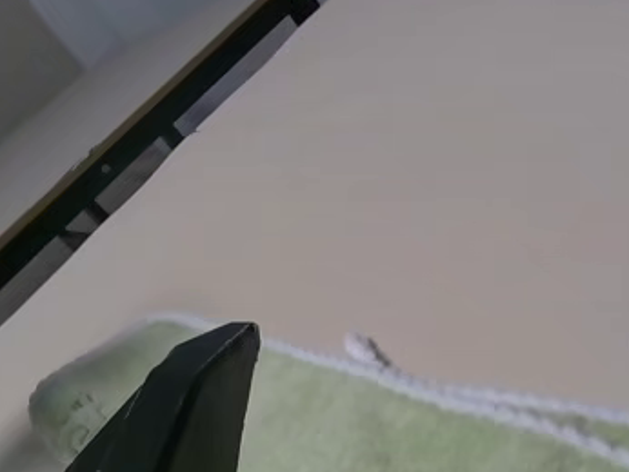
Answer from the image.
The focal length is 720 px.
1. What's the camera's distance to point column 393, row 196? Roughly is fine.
The depth is 47 centimeters.
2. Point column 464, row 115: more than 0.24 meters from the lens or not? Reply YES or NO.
YES
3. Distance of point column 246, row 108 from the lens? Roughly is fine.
Close to 85 centimeters.
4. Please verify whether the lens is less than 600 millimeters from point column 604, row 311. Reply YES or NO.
YES
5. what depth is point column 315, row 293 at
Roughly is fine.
Its depth is about 43 centimeters.
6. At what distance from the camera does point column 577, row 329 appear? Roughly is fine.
Around 29 centimeters.
